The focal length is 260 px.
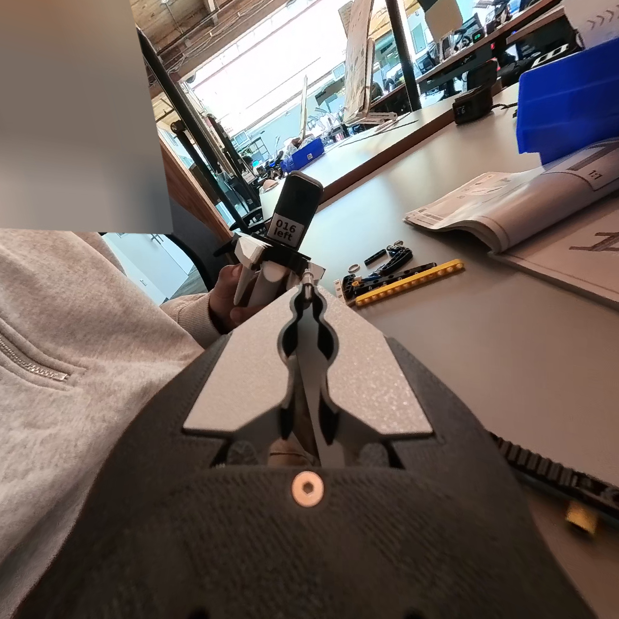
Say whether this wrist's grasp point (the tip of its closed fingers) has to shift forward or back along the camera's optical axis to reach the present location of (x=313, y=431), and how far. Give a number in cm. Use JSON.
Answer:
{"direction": "forward", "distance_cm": 3.6}

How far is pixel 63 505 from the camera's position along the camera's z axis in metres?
0.133

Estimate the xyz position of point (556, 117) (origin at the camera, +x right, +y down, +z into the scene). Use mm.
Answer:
(228, -177, 240)

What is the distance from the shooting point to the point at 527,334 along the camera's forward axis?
0.527 feet

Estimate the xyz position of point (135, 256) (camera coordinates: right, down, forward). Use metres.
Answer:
(-2.745, -0.842, 4.099)

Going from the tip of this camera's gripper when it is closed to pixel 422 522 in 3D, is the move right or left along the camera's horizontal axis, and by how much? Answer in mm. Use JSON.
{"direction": "right", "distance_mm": 20}

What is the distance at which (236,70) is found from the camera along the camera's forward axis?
4.821 metres

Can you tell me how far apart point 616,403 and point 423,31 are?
7.544 meters

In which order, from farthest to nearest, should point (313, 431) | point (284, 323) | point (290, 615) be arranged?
point (313, 431)
point (284, 323)
point (290, 615)

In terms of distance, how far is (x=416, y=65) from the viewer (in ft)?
15.336

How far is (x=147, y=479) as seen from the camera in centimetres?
5.4

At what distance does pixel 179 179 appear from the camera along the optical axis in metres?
1.640

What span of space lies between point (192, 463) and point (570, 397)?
0.549 feet

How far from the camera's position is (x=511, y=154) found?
0.365 m

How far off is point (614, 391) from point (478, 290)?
0.102 metres

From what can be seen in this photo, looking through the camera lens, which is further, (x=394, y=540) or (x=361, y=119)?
(x=361, y=119)

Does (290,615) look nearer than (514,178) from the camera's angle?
Yes

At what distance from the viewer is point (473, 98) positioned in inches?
22.57

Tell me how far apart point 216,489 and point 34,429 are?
15.9 centimetres

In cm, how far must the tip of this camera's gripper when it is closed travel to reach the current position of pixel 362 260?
21.4

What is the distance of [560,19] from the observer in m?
1.419

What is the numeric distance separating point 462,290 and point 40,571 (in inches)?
11.81

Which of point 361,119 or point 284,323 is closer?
point 284,323

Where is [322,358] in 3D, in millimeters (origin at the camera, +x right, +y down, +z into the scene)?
(12, 45, 238)

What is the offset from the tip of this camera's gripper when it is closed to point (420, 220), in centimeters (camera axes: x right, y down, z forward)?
(14.0, -9.9, 17.5)

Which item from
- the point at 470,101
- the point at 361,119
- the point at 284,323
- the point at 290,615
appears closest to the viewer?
the point at 290,615

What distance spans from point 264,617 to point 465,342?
0.182 meters
